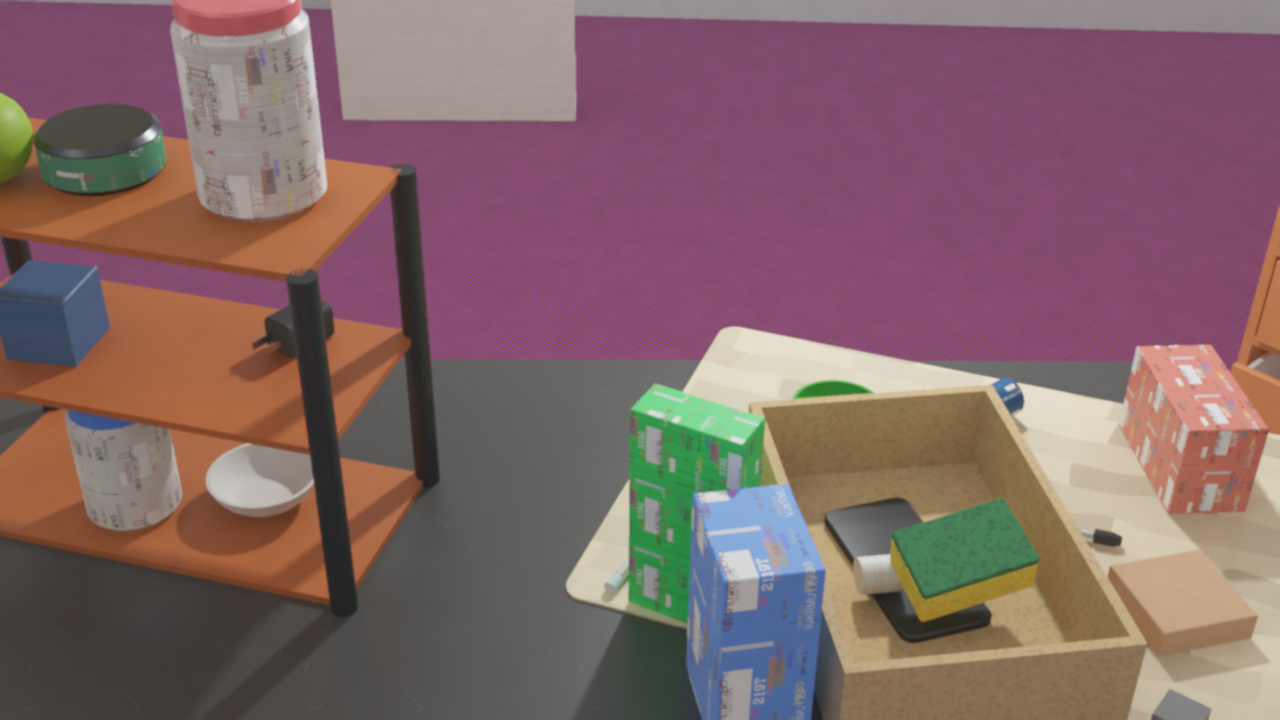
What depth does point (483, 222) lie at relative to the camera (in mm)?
3364

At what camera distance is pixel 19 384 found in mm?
1090

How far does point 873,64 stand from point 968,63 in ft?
0.87

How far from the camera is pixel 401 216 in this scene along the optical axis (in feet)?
3.58

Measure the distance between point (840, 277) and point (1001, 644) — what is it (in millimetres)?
2143

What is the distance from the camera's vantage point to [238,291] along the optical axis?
10.177ft

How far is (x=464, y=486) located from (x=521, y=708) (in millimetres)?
250

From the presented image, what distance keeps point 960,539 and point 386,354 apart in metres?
0.44

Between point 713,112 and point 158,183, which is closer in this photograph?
point 158,183

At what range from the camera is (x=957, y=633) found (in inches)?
42.53

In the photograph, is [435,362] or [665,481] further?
[435,362]

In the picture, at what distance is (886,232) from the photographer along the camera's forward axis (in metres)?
3.35

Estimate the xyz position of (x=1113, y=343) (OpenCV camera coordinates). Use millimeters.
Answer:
(930, -32, 2973)

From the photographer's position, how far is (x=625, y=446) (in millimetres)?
1275

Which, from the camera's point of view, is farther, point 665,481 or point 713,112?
point 713,112

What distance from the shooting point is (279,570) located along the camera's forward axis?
1130 millimetres

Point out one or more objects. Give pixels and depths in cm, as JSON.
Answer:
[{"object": "sponge", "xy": [963, 559], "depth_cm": 104.9}]

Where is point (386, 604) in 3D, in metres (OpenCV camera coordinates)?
(-0.186, 0.179, 1.109)
